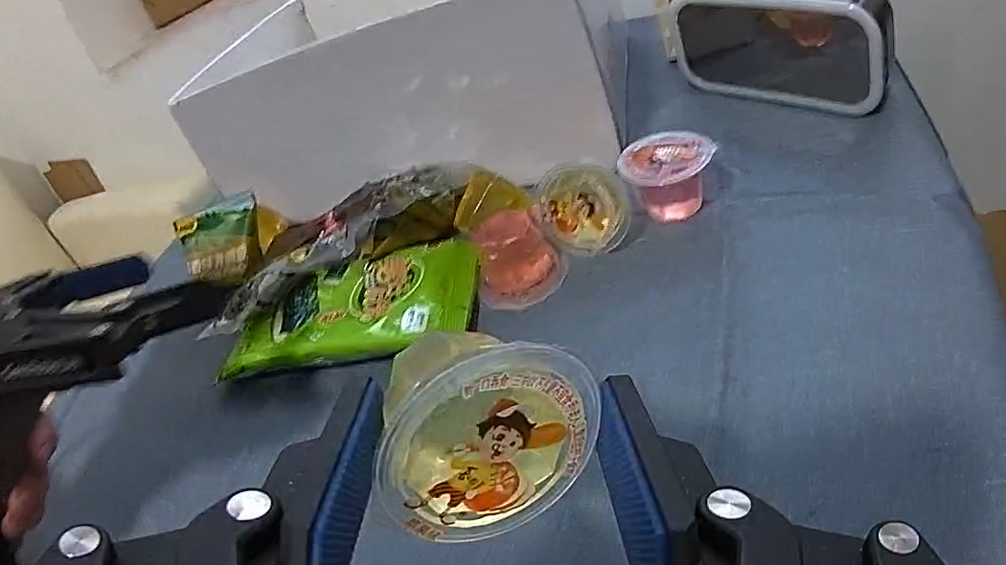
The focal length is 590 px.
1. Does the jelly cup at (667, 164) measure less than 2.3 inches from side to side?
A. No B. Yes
B. Yes
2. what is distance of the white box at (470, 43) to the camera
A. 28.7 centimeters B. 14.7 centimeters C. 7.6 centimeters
A. 28.7 centimeters
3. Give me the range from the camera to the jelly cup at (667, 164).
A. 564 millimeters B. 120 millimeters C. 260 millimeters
C. 260 millimeters
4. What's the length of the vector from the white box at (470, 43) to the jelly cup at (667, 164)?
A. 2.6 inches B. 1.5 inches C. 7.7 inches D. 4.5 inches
D. 4.5 inches
